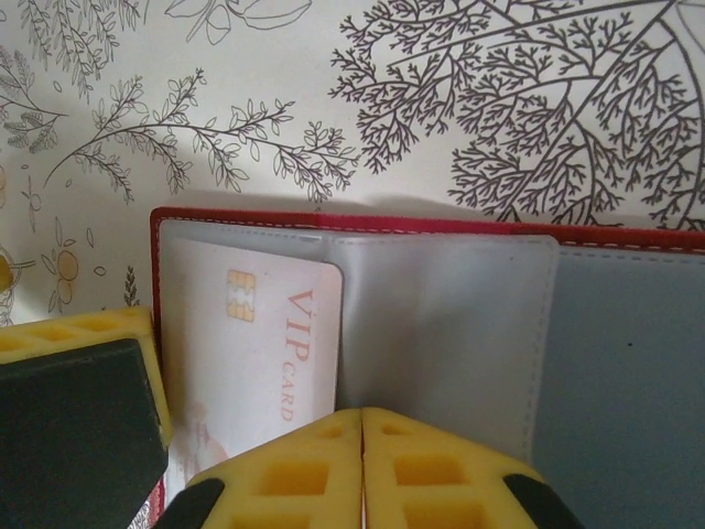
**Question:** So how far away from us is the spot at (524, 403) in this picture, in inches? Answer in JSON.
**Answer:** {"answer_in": 3.2}

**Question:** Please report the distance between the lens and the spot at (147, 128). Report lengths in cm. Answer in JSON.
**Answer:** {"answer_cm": 12.9}

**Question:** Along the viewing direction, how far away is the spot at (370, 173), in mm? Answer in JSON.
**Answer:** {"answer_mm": 96}

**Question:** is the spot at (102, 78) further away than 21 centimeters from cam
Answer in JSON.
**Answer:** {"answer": false}

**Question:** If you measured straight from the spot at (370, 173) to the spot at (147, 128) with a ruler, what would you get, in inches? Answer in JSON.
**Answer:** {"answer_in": 3.0}

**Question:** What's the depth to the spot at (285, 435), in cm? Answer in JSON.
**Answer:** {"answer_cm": 7.7}

